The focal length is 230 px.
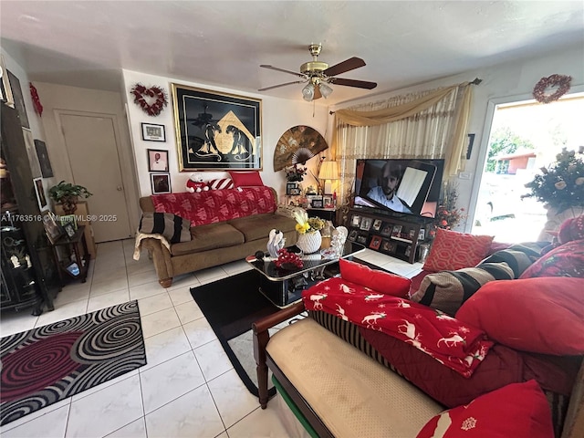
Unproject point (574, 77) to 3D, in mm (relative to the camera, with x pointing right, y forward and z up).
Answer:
(2643, 2191, 1328)

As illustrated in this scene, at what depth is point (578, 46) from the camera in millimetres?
2131

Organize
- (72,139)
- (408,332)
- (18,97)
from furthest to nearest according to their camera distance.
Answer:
(72,139), (18,97), (408,332)

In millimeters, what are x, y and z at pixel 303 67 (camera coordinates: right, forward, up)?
(104, 2137, 1386)

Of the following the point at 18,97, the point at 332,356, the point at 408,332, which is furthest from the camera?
the point at 18,97

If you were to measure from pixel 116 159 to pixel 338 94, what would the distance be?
378 centimetres

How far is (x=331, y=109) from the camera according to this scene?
4625 millimetres

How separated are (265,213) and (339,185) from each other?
1661 mm

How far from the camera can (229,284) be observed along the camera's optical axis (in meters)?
2.62

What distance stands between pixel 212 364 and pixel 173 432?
422mm

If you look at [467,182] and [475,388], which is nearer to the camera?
[475,388]

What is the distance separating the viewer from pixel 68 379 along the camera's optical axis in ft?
4.97

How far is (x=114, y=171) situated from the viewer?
3830mm

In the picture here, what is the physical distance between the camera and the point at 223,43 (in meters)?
2.15

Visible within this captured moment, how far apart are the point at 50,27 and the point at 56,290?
2325mm

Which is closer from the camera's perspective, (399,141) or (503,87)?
(503,87)

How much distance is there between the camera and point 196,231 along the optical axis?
2957 millimetres

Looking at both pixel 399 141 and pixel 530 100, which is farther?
pixel 399 141

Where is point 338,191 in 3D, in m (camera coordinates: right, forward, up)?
(0.93, 4.62, 0.55)

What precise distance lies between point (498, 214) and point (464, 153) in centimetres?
88

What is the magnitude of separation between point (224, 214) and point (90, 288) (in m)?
1.72

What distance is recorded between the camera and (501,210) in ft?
9.57

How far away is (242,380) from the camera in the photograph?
4.95ft
